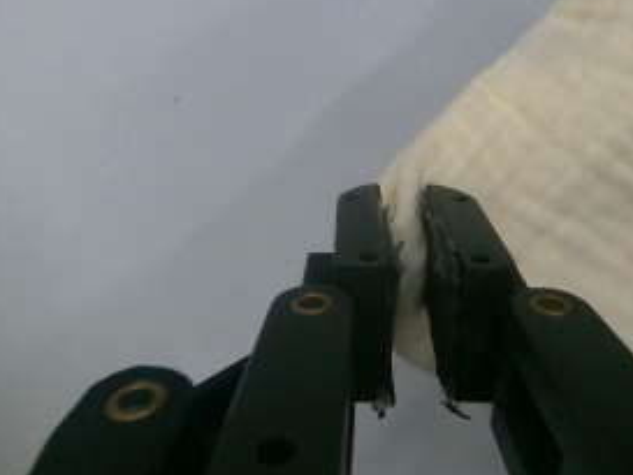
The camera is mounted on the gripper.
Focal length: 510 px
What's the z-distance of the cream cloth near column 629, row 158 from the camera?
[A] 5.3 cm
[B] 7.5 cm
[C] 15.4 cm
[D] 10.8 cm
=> C
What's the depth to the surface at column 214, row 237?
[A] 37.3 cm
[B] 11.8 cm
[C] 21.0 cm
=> C
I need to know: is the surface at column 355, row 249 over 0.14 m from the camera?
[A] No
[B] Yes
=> A
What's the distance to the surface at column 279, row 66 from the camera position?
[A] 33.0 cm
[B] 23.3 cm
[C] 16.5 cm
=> B
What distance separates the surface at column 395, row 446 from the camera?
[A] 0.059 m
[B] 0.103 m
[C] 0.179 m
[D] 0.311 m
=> C
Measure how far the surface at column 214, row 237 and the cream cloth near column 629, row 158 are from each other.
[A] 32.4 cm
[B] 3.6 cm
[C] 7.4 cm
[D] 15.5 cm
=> D
